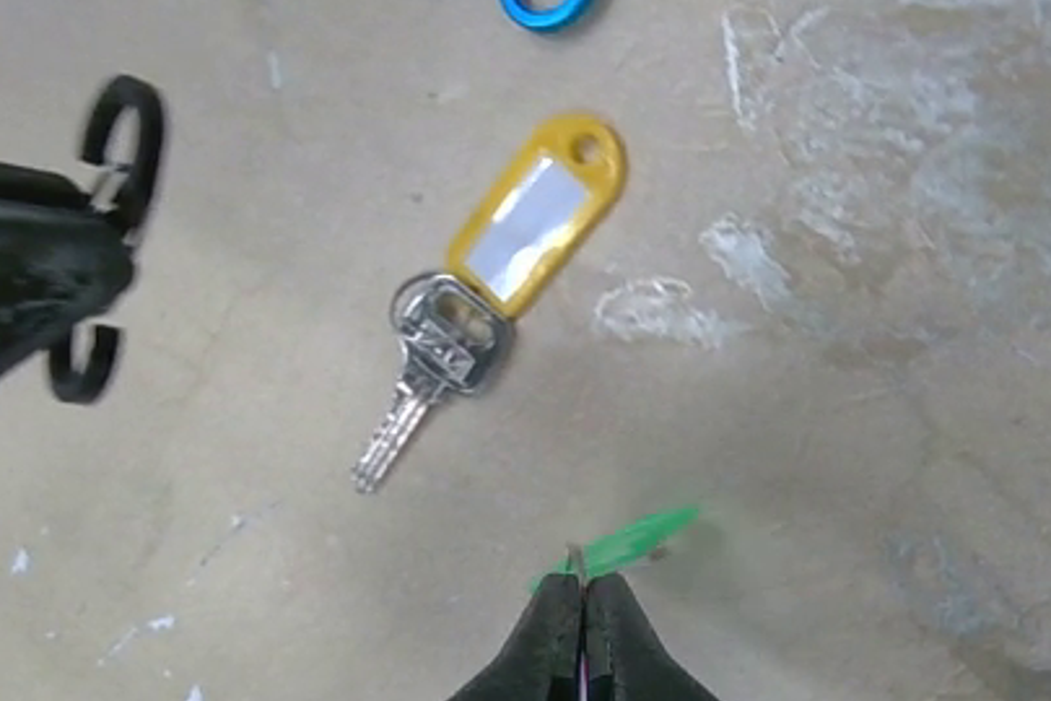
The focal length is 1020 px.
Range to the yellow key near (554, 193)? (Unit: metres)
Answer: 0.212 m or so.
